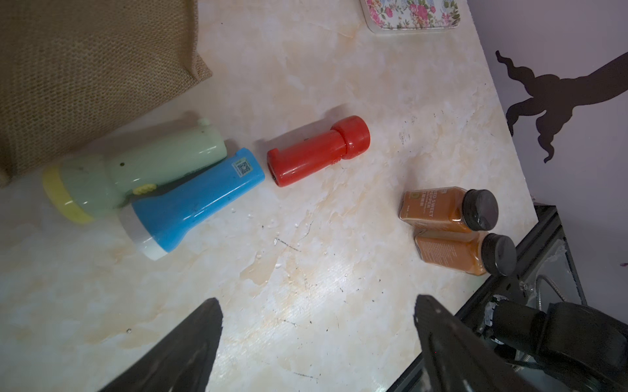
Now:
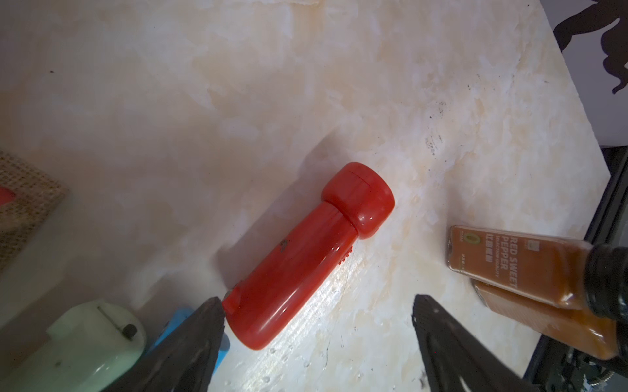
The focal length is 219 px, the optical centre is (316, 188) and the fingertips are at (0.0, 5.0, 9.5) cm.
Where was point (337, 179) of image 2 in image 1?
[342, 121]
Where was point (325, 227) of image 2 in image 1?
[330, 139]
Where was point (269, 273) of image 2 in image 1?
[294, 148]
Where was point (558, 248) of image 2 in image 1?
[454, 190]
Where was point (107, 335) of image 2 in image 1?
[220, 133]
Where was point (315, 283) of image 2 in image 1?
[317, 166]
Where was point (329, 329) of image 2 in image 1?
[315, 213]
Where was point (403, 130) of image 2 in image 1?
[386, 121]
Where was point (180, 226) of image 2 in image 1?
[253, 115]
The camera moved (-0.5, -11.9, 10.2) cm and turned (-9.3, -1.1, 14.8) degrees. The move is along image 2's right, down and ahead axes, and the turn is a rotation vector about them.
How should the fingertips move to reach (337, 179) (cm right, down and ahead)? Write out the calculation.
Match in image 1: (342, 121)
Lens distortion: small
Without the rotation = (342, 121) rotated by (9.3, 1.1, -14.8) degrees = (324, 74)
Shift in y = 74 - 179 = -105 px
Pixels from centre = 74 - 188 = -114 px
Depth = (focal length × move down - pixels from centre × move ahead) / shift = (219 × (-11.9) - (-114) × 10.2) / (-105) = (-2606.1 - (-1162.8)) / (-105) = -1443.3 / (-105) = 13.7 cm
Right of the camera = (x - centre x) × depth / focal length = (337 - 316) × 13.7 / 219 = 1.3 cm
Down from the camera = (y - centre y) × depth / focal length = (179 - 188) × 13.7 / 219 = -0.6 cm
Offset = (right, down, depth) - fingertips = (1.3, -0.6, 13.7) - (0.0, 5.0, 9.5) = (1.3, -5.6, 4.2) cm
Is that point where the fingertips would close? no
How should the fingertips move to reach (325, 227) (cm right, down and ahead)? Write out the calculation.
Match in image 1: (330, 139)
Lens distortion: small
Without the rotation = (330, 139) rotated by (9.3, 1.1, -14.8) degrees = (317, 98)
Shift in y = 98 - 227 = -129 px
Pixels from centre = 98 - 188 = -90 px
Depth = (focal length × move down - pixels from centre × move ahead) / shift = (219 × (-11.9) - (-90) × 10.2) / (-129) = (-2606.1 - (-918)) / (-129) = -1688.1 / (-129) = 13.1 cm
Right of the camera = (x - centre x) × depth / focal length = (325 - 316) × 13.1 / 219 = 0.5 cm
Down from the camera = (y - centre y) × depth / focal length = (227 - 188) × 13.1 / 219 = 2.3 cm
Offset = (right, down, depth) - fingertips = (0.5, 2.3, 13.1) - (0.0, 5.0, 9.5) = (0.5, -2.7, 3.6) cm
Is that point where the fingertips would close? no
